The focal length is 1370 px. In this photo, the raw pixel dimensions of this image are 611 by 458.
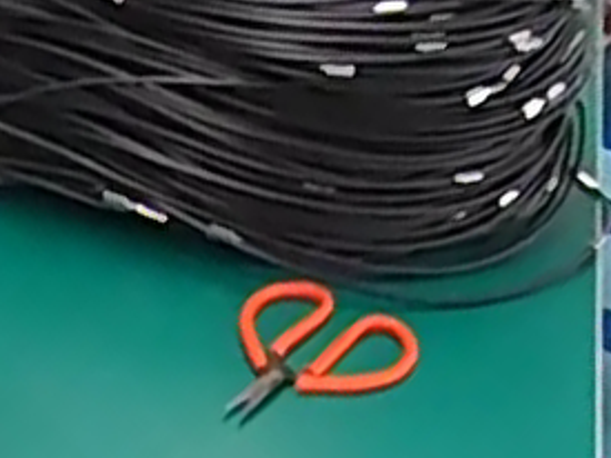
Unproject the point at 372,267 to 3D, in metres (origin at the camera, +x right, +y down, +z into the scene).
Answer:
(0.033, 0.020, 0.717)

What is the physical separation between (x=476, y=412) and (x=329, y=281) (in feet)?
0.350

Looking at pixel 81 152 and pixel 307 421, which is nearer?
pixel 307 421

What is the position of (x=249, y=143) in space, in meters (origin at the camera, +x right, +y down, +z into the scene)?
(-0.028, -0.043, 0.695)

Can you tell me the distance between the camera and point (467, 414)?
64.0 cm

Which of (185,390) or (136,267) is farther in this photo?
(136,267)

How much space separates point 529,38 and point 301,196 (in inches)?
5.69

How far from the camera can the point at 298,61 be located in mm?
685

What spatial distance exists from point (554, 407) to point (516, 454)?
0.130 ft

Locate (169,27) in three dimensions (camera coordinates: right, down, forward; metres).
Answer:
(-0.070, -0.104, 0.704)

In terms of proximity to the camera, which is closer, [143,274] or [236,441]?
[236,441]

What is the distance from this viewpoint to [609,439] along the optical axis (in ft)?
6.489

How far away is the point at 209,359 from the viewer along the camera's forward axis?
635 millimetres

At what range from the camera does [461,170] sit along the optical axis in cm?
73.1

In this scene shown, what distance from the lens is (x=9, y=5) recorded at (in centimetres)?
73.1

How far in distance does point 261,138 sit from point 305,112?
0.026 metres

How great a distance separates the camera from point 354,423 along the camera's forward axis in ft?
2.028

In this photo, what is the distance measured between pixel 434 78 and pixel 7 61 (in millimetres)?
225

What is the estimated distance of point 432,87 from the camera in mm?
703

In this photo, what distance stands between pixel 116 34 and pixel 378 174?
15.4cm

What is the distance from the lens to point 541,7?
727 mm
